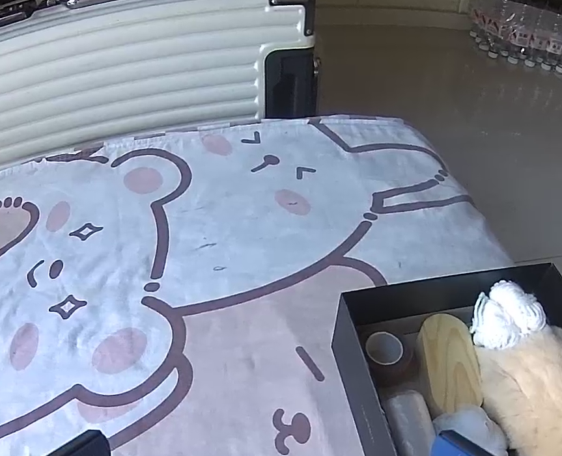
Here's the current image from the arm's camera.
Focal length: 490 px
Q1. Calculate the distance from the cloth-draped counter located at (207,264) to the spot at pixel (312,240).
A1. 10.5 centimeters

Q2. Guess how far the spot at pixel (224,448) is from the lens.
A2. 32.1 centimeters

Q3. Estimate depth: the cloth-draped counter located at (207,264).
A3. 45.2 centimeters

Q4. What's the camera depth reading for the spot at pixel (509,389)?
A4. 30.9 centimeters

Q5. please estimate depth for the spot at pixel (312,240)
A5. 47.6 centimeters

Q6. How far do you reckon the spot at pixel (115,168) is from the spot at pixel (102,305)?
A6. 20.6 centimeters

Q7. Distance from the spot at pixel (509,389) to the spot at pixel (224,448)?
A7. 21.4 centimeters

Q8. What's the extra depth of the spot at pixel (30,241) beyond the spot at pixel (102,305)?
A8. 6.8 centimeters

